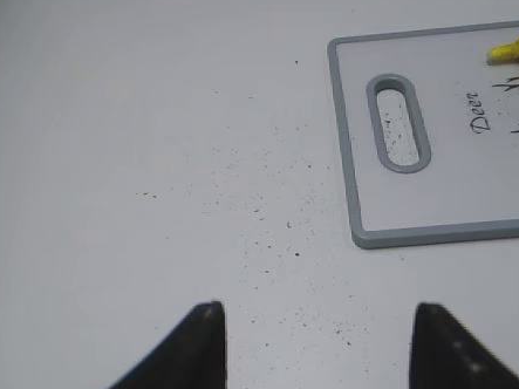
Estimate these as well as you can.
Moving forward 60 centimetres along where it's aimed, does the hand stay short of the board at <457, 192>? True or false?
false

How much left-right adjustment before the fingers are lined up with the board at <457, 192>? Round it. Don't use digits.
ten centimetres to the right

